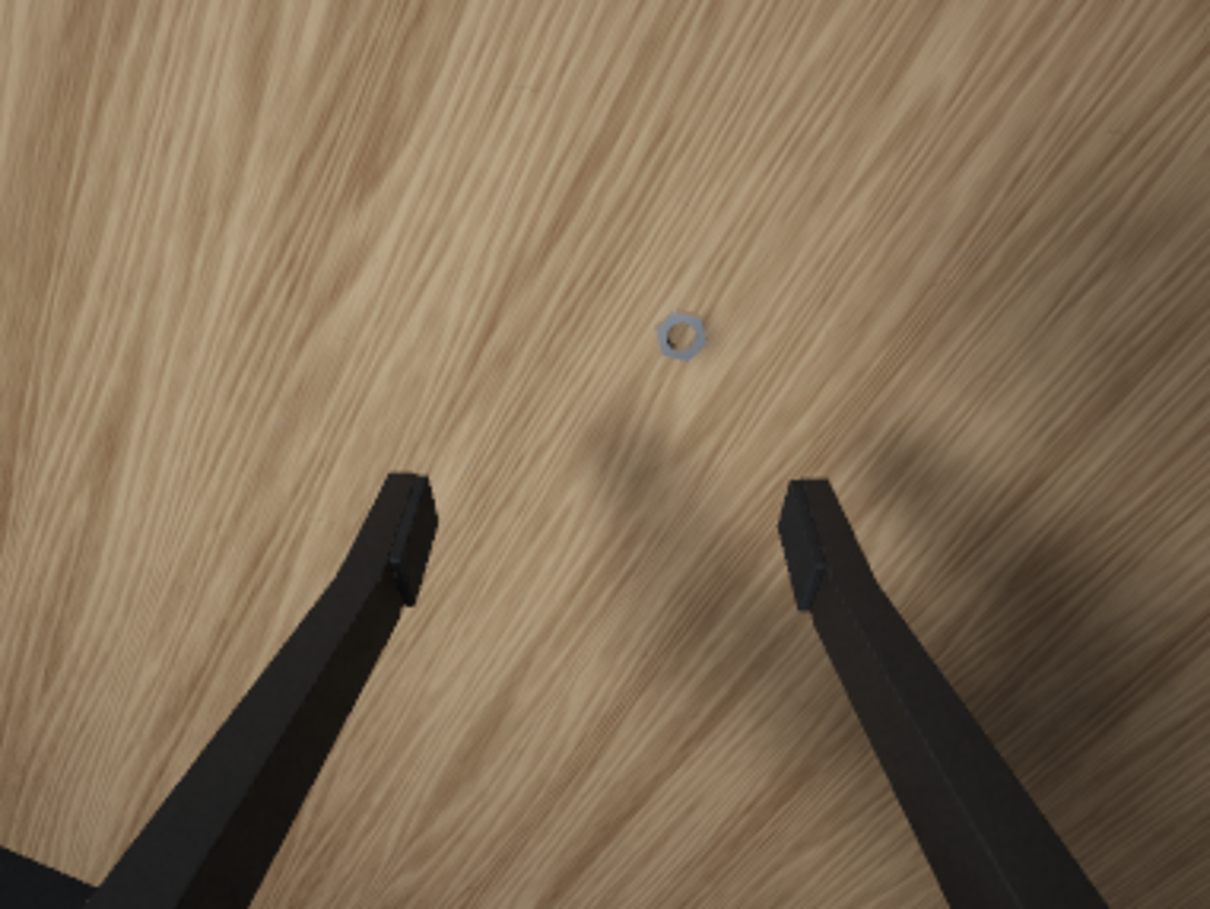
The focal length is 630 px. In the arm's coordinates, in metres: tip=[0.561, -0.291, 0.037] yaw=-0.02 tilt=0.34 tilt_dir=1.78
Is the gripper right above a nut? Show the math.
Nut: at (681, 319)
Spot straight below the gripper: (630, 374)
Offset right in the picture ≈ 0.014 m
Offset up in the picture ≈ 0.019 m
Picture right, in the arm's axes = (cos(yaw), sin(yaw)) = (cos(-0.02), sin(-0.02)) = (1.000, -0.020)
Picture up, in the arm's axes = (-sin(yaw), cos(yaw)) = (0.020, 1.000)
Move = offset right × picture right + offset up × picture up = 0.014 × (1.000, -0.020) + 0.019 × (0.020, 1.000) = (0.014, 0.019) m
New position = tip + move = (0.561, -0.291) + (0.014, 0.019) = (0.575, -0.272) m
Length of the move = √(0.014² + 0.019²) = 0.024 m
Lined up (within 0.02 m)? 0.024 ≥ 0.02, so no
